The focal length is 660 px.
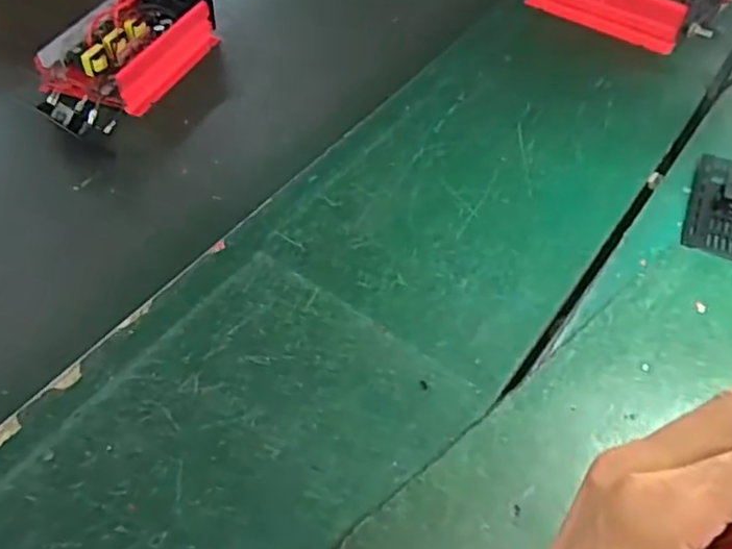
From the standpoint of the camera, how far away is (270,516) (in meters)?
0.469

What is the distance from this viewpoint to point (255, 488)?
1.578ft

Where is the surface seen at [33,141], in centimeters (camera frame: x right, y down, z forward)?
(-55.1, -22.0, 101.3)

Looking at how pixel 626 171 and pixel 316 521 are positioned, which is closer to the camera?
pixel 316 521

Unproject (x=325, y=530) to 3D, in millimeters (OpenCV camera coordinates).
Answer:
(-29, 173, 463)

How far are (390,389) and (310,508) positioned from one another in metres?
0.112

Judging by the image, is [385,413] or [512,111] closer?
[385,413]

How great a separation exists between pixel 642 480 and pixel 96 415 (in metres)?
0.399

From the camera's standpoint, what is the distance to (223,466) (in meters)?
0.492

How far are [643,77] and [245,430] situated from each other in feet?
2.029

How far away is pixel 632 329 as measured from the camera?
0.576 m

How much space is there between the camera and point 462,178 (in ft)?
2.251

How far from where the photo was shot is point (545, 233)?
63.3 centimetres

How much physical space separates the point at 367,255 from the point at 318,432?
184 millimetres

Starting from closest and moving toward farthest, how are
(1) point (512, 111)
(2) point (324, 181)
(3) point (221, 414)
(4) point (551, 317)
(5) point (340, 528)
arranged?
(5) point (340, 528)
(3) point (221, 414)
(4) point (551, 317)
(2) point (324, 181)
(1) point (512, 111)

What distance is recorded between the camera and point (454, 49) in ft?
2.746

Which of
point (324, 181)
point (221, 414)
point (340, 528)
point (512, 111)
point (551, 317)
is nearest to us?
point (340, 528)

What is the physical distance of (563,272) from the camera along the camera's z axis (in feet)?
1.988

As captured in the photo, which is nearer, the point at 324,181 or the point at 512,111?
the point at 324,181

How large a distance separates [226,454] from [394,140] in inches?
15.08

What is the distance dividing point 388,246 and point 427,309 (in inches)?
3.11

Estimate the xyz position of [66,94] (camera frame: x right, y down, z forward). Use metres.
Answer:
(-0.366, -0.220, 0.748)

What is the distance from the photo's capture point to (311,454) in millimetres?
495
